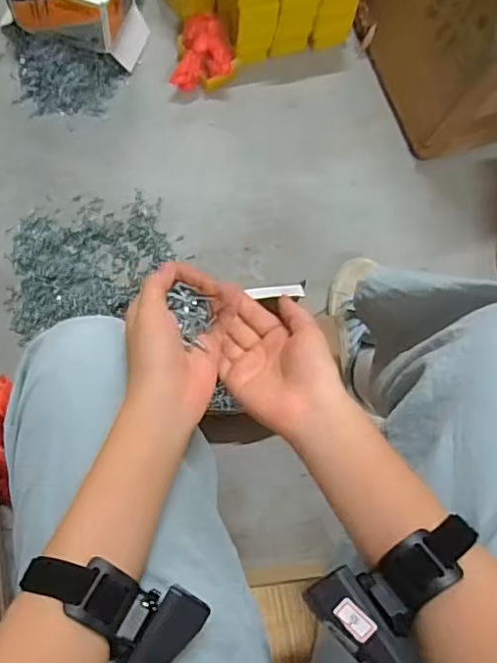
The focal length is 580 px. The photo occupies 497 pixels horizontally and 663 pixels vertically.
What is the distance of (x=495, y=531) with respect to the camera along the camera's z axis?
38.2 centimetres

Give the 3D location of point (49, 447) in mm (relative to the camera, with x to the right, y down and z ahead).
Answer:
(-136, 80, 379)

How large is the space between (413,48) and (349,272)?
345mm

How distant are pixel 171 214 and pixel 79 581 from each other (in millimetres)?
760

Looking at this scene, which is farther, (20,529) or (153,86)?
(153,86)

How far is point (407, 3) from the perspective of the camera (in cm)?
98.2

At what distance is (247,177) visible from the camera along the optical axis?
39.72 inches

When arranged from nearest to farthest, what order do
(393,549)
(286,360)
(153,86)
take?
(393,549)
(286,360)
(153,86)

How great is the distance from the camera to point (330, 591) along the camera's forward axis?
35.3cm

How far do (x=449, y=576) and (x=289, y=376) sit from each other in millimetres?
167

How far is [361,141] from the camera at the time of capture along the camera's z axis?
1035mm

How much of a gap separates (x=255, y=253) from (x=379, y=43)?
402 mm

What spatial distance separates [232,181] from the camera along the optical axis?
3.304ft

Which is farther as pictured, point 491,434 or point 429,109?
point 429,109

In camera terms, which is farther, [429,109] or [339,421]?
[429,109]

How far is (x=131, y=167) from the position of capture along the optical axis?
1008 mm

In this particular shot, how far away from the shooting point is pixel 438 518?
14.46 inches

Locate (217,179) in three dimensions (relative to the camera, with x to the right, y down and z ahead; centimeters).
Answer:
(-5.7, -24.1, 101.0)

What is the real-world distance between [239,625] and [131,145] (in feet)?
2.71

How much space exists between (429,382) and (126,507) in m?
0.24

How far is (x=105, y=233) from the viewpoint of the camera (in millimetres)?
963

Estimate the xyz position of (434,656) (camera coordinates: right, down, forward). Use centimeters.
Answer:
(11.1, 19.4, 33.8)

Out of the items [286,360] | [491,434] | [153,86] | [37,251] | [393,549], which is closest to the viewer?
[393,549]
